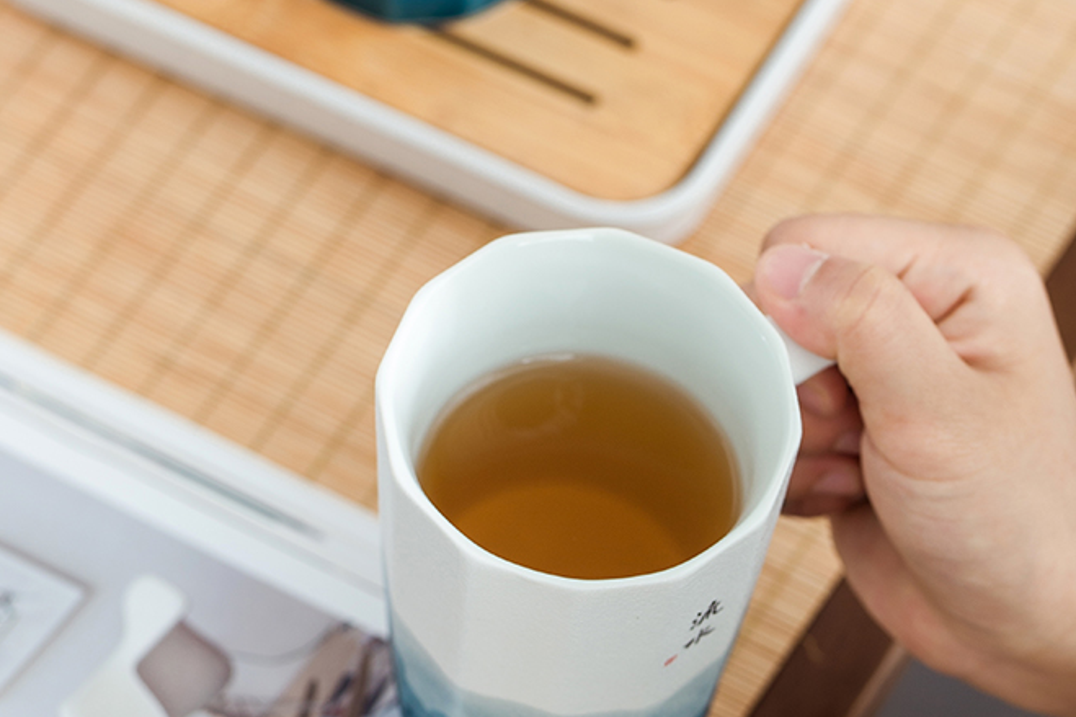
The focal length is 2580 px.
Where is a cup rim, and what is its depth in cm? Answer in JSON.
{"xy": [552, 577], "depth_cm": 48.9}
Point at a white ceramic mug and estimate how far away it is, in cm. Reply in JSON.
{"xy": [542, 636], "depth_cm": 50.8}
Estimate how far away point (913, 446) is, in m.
0.588
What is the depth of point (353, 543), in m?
0.631
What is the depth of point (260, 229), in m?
0.709
